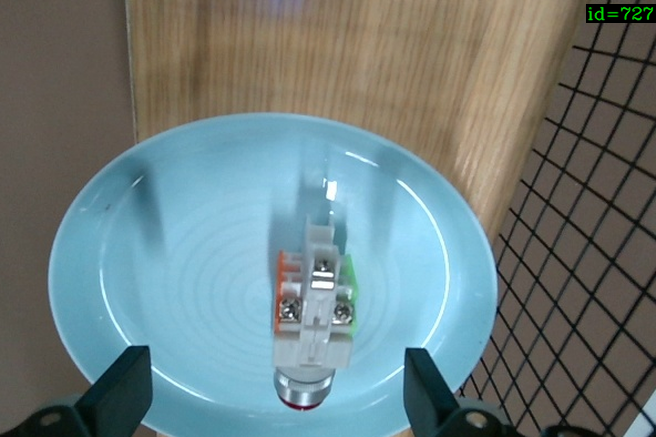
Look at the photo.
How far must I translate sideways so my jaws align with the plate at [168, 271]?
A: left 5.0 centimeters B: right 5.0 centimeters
A
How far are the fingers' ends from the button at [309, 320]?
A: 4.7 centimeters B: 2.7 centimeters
B
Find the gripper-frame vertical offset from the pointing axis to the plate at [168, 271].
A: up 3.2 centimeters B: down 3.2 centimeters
A
